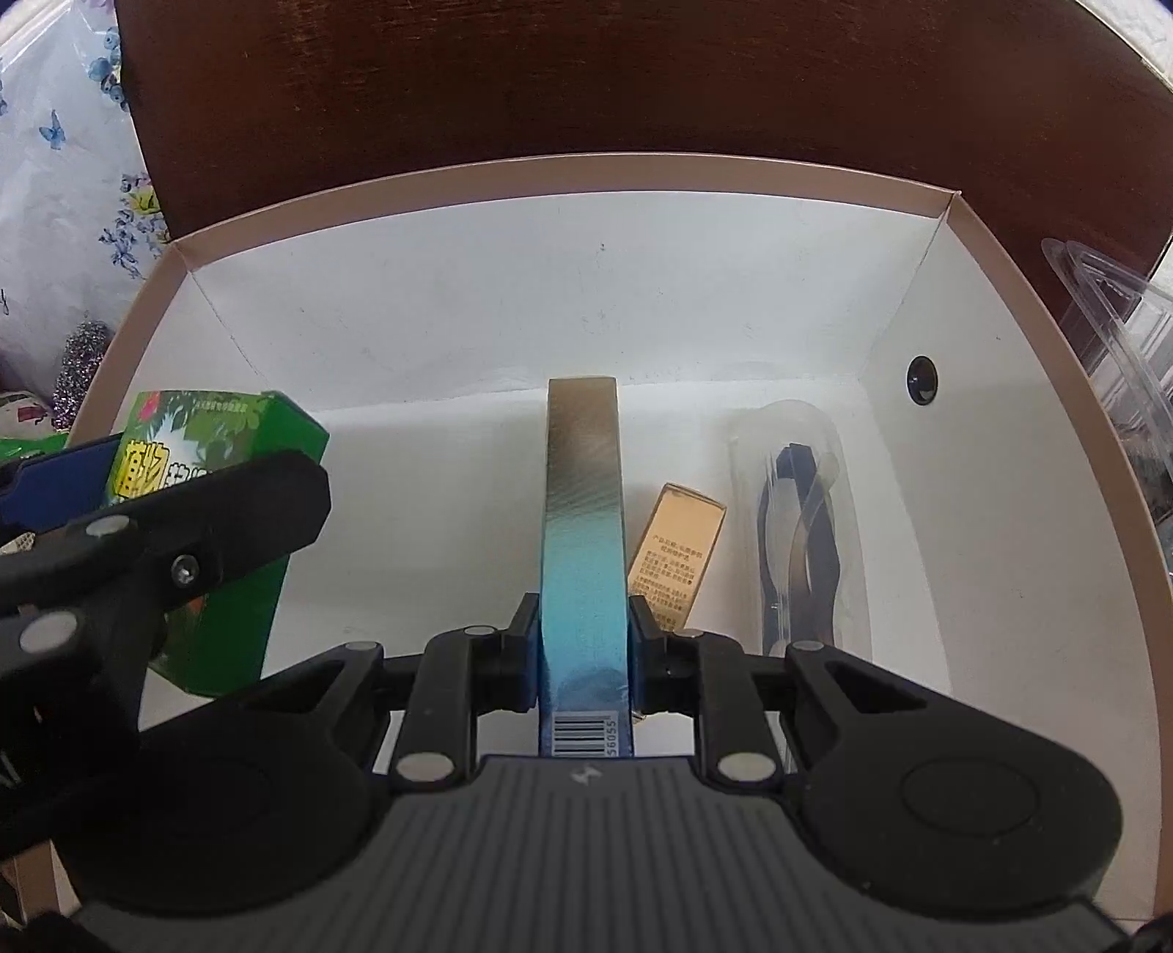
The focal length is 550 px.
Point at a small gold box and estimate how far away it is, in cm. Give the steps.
Pixel: (675, 550)
Endpoints: (639, 544), (706, 570)
Size in the image = √((706 − 639)² + (570 − 544)²) = 72 px
Actual size ≈ 2.4 cm
Depth = focal length × actual size / size in the image = 550 × 2.4 / 72 = 18.3 cm
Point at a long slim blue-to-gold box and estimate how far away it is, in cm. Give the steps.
Pixel: (583, 514)
Endpoints: (540, 570), (624, 567)
Size in the image = √((624 − 540)² + (570 − 567)²) = 84 px
Actual size ≈ 2.0 cm
Depth = focal length × actual size / size in the image = 550 × 2.0 / 84 = 13.1 cm
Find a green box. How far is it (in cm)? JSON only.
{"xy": [218, 428], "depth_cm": 8.7}
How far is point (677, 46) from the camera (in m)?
0.125
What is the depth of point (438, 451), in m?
0.228
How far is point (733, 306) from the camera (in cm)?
20.3
